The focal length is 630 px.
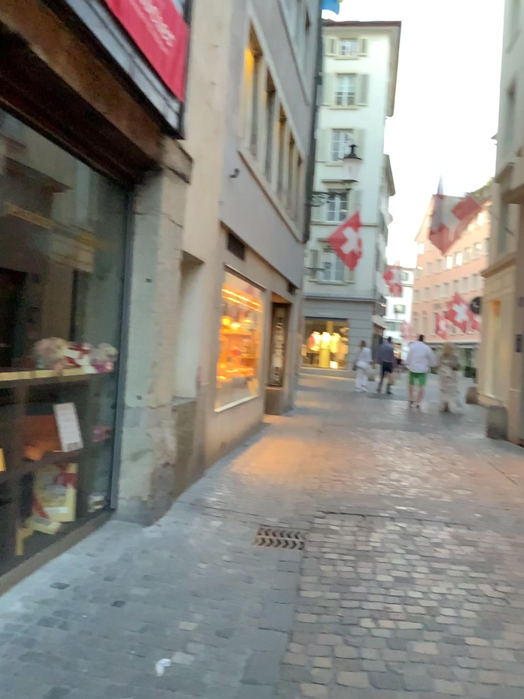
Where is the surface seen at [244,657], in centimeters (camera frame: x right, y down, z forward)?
(-8, 135, 280)

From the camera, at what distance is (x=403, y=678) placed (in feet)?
8.82

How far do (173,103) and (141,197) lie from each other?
0.79m

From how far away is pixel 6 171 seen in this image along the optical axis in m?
3.86

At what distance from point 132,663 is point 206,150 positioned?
3.65m

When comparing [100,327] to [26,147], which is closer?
[26,147]

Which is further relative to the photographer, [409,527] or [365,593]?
[409,527]

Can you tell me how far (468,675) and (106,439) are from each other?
2.71 metres

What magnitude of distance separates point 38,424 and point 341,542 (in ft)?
7.39

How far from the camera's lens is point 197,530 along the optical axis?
14.8 feet

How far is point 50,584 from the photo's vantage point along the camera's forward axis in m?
3.35

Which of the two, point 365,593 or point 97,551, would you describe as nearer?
point 365,593

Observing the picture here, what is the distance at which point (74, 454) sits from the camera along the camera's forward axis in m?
4.17

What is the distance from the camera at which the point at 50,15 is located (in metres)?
2.84

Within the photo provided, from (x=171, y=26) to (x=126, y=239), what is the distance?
4.76 ft

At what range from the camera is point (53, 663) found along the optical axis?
2586mm

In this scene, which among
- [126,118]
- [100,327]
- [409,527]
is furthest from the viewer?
[409,527]

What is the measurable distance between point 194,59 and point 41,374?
8.19 ft

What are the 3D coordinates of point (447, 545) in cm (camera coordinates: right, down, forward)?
(133, 140, 456)

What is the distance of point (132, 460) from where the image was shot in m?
4.61

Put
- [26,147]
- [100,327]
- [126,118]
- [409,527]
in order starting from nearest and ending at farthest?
[126,118] → [26,147] → [100,327] → [409,527]

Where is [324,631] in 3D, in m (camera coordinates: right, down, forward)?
(0.30, 1.37, 3.10)

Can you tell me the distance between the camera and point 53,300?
4.54 meters
